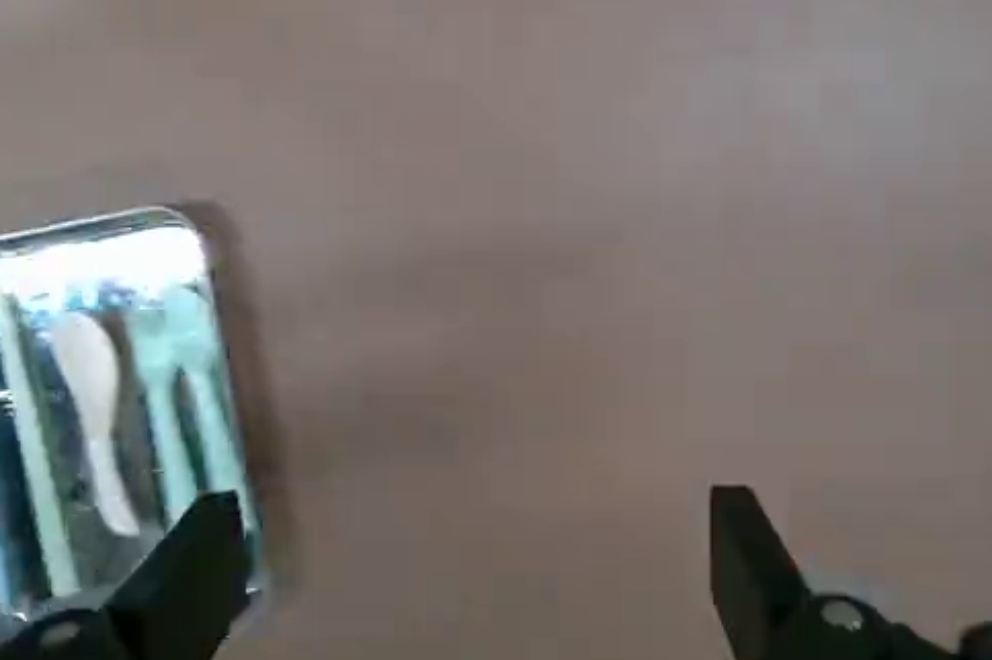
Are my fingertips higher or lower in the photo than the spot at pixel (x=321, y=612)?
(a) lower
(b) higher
(b) higher
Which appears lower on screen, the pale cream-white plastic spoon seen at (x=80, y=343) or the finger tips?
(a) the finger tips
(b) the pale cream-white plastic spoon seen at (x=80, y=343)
(a) the finger tips
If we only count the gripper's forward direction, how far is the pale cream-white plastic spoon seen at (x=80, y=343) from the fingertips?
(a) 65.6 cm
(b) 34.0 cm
(b) 34.0 cm
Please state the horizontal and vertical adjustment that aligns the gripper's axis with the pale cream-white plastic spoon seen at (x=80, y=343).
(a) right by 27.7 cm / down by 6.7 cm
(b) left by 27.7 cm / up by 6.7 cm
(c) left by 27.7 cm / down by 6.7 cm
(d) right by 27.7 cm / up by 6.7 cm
(c) left by 27.7 cm / down by 6.7 cm
